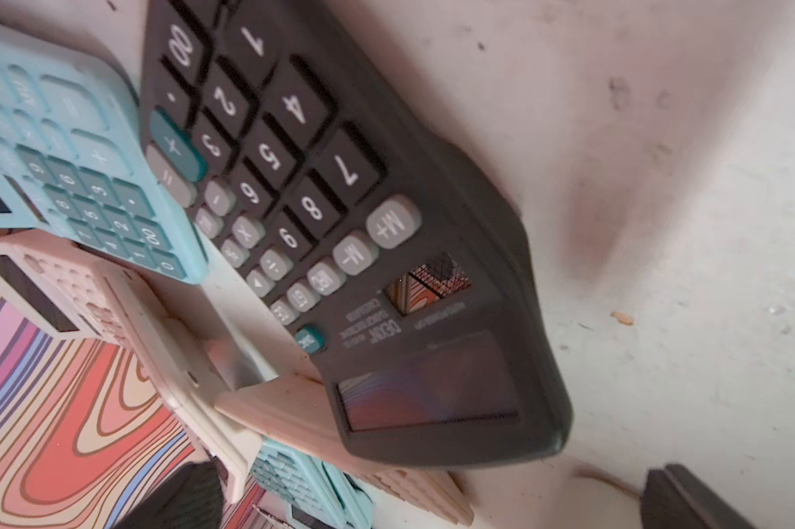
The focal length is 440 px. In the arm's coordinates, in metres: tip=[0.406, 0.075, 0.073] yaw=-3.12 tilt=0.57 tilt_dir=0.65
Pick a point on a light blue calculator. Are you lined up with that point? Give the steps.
Light blue calculator: pixel (4, 116)
Spot straight below the gripper: (497, 373)
Offset right in the image ~ -0.227 m
Offset up in the image ~ 0.004 m
Image right, in the arm's axes = (cos(yaw), sin(yaw)) = (cos(-3.12), sin(-3.12)) = (-1.000, -0.022)
Image up, in the arm's axes = (-sin(yaw), cos(yaw)) = (0.022, -1.000)
Move = offset right * image right + offset up * image up = -0.227 * (-1.000, -0.022) + 0.004 * (0.022, -1.000) = (0.227, 0.001) m
New position = tip + move = (0.406, 0.075) + (0.227, 0.001) = (0.633, 0.076) m
Length of the move = sqrt(0.227**2 + 0.001**2) = 0.227 m
Lined up (within 0.02 m)? 0.227 >= 0.02, so no
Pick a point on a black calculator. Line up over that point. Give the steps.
Black calculator: pixel (363, 226)
Spot straight below the gripper: (497, 373)
Offset right in the image ~ -0.045 m
Offset up in the image ~ 0.021 m
Image right, in the arm's axes = (cos(yaw), sin(yaw)) = (cos(-3.12), sin(-3.12)) = (-1.000, -0.022)
Image up, in the arm's axes = (-sin(yaw), cos(yaw)) = (0.022, -1.000)
Move = offset right * image right + offset up * image up = -0.045 * (-1.000, -0.022) + 0.021 * (0.022, -1.000) = (0.045, -0.020) m
New position = tip + move = (0.406, 0.075) + (0.045, -0.020) = (0.451, 0.055) m
Length of the move = sqrt(0.045**2 + (-0.020)**2) = 0.049 m
Lined up to begin with (within 0.02 m)? 0.049 >= 0.02, so no
